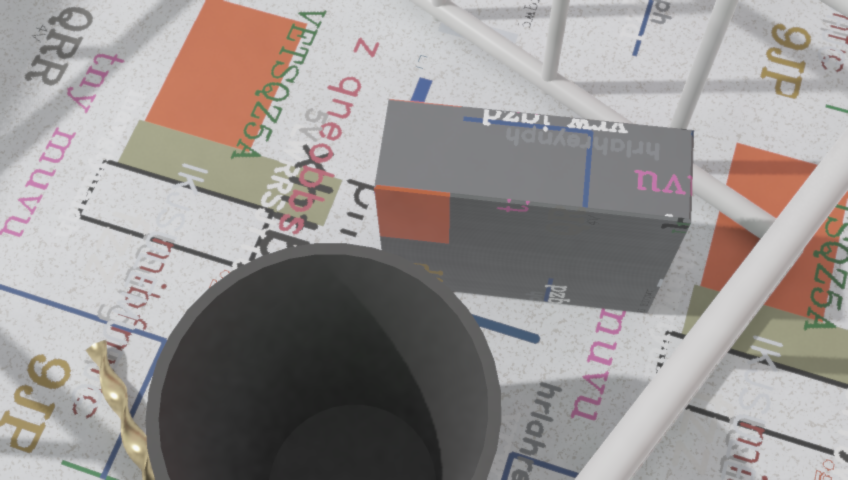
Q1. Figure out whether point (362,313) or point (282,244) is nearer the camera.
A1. point (362,313)

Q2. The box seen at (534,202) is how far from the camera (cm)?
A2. 29.5

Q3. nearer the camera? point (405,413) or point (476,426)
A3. point (476,426)

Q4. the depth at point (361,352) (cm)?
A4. 30.9

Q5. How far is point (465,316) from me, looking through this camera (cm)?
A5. 25.8

